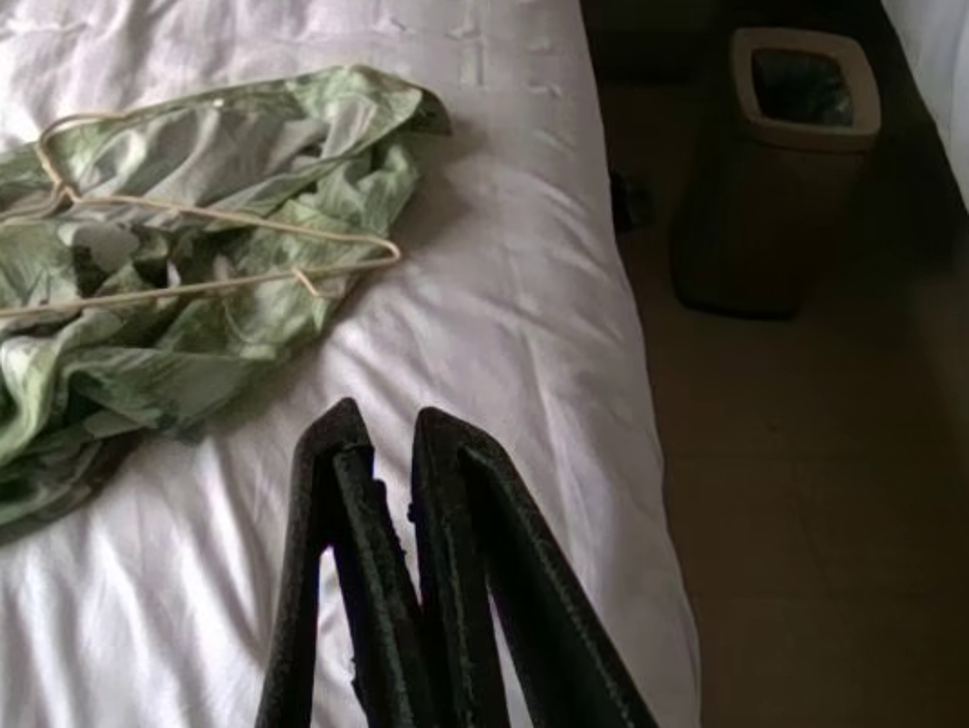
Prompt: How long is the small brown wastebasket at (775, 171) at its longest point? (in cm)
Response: I'd guess 36.9 centimeters.

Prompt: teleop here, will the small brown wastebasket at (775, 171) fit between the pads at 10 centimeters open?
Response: Nope

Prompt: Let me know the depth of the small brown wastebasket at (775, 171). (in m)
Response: It's 1.428 meters away.

